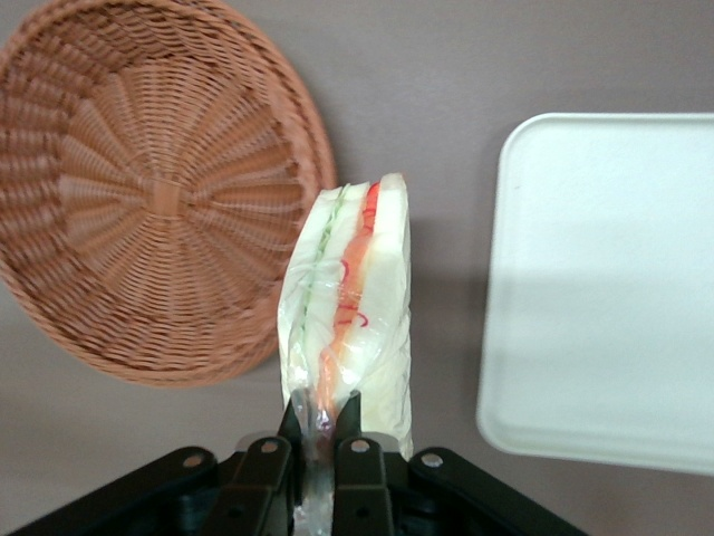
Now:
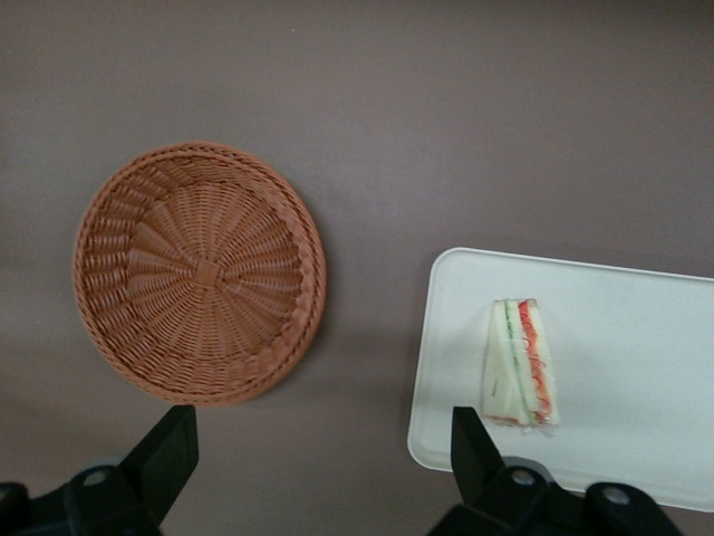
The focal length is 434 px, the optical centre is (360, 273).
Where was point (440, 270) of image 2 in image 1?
[514, 156]
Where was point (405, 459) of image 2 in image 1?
[477, 438]
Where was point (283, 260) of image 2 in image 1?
[272, 166]
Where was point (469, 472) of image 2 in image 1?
on the gripper
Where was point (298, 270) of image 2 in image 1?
[295, 180]
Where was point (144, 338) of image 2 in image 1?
[98, 299]
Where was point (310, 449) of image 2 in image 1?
hidden
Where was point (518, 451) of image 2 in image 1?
[647, 421]
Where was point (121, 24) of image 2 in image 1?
out of view
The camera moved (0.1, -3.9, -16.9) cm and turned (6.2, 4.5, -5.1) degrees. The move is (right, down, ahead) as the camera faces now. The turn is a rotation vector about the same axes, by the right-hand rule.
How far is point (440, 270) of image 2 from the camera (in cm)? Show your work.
In image 1: (514, 156)
Lens distortion: small
Corrected for the turn = (514, 156) rotated by (-6.2, -4.5, 5.1) degrees = (481, 219)
Shift in y = 219 - 270 = -51 px
Pixels from centre = 219 - 273 = -54 px
Depth = (focal length × move down - pixels from centre × move ahead) / shift = (434 × (-3.9) - (-54) × (-16.9)) / (-51) = (-1692.6 - 912.6) / (-51) = -2605.2 / (-51) = 51.1 cm
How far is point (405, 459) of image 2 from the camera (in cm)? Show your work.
In image 1: (477, 438)
Lens distortion: small
Corrected for the turn = (477, 438) rotated by (-6.2, -4.5, 5.1) degrees = (428, 500)
Shift in y = 500 - 459 = 41 px
Pixels from centre = 500 - 273 = 227 px
Depth = (focal length × move down - pixels from centre × move ahead) / shift = (434 × (-3.9) - 227 × (-16.9)) / 41 = (-1692.6 - (-3836.3)) / 41 = 2143.7 / 41 = 52.3 cm
